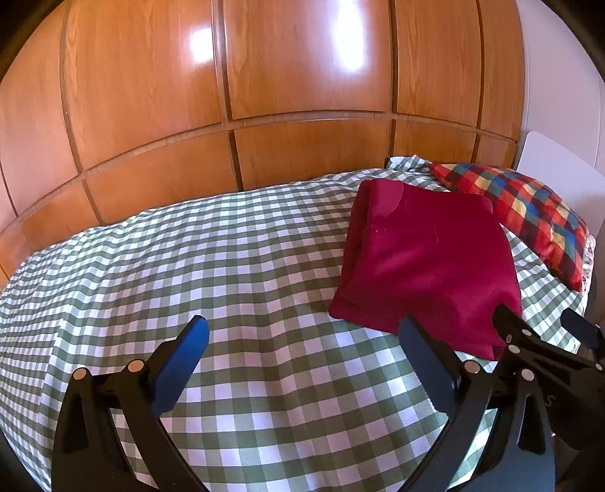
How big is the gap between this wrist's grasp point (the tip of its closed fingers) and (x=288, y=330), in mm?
82

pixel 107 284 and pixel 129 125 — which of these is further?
pixel 129 125

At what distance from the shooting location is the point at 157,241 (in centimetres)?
32.3

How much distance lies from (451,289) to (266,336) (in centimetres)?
16.4

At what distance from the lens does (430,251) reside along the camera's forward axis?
185 mm

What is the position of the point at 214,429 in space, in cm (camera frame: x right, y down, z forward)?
(-6.5, 13.2, 12.8)

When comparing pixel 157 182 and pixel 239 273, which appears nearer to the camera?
pixel 239 273

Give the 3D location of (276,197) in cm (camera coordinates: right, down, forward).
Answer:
(-4.5, -9.8, 40.2)

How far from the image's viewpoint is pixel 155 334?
0.200 meters

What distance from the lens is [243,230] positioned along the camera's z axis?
33.0cm

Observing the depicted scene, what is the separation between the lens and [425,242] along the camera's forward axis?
19.5cm

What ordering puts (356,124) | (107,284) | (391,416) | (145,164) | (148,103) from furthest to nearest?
(356,124)
(145,164)
(148,103)
(107,284)
(391,416)

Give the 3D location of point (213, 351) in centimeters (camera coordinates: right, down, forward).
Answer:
(-8.0, 8.8, 18.6)

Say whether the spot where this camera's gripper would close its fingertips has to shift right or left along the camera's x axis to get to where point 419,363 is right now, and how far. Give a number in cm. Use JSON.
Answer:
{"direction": "right", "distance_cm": 4.9}

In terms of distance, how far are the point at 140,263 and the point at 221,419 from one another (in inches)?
10.14

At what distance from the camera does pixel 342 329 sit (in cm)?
19.9

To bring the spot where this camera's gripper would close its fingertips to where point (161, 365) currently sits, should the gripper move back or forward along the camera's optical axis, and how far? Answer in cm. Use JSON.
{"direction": "back", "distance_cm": 6.5}

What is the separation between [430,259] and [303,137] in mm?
394

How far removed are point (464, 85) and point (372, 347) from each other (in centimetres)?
74.9

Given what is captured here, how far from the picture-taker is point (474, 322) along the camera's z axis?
0.141 meters

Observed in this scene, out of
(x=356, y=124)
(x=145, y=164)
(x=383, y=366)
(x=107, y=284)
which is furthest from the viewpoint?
(x=356, y=124)

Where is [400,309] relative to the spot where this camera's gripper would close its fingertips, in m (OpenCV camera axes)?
(0.074, 0.007, 0.030)

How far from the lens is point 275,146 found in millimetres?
456

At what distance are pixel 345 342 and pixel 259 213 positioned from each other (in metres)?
0.248

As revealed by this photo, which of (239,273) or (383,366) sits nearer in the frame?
(383,366)

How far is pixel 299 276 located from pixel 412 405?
17.3 cm

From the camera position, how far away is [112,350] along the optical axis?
0.179 metres
